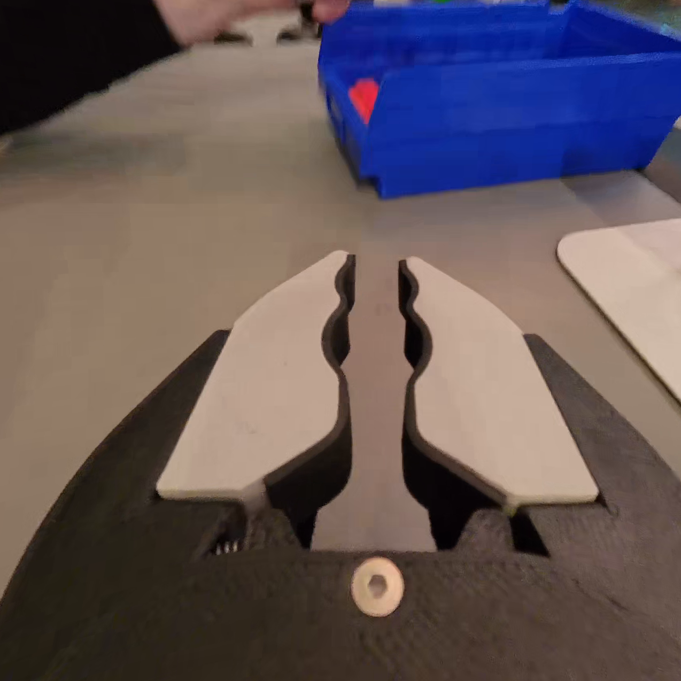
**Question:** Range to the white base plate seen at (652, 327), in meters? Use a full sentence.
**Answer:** The white base plate seen at (652, 327) is at a depth of 0.240 meters.

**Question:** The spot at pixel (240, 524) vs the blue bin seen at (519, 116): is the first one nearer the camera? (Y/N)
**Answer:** Y

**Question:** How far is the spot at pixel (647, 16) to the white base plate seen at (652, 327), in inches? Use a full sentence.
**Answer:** The straight-line distance between the spot at pixel (647, 16) and the white base plate seen at (652, 327) is 220.4 inches.

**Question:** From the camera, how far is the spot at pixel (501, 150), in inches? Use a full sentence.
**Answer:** In camera coordinates, the spot at pixel (501, 150) has a depth of 12.6 inches.

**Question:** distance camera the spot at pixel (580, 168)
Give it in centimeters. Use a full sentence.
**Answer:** From the lens, the spot at pixel (580, 168) is about 34.9 centimeters away.

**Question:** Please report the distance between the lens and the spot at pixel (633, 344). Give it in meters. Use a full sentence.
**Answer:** Seen from the camera, the spot at pixel (633, 344) lies at a depth of 0.233 meters.

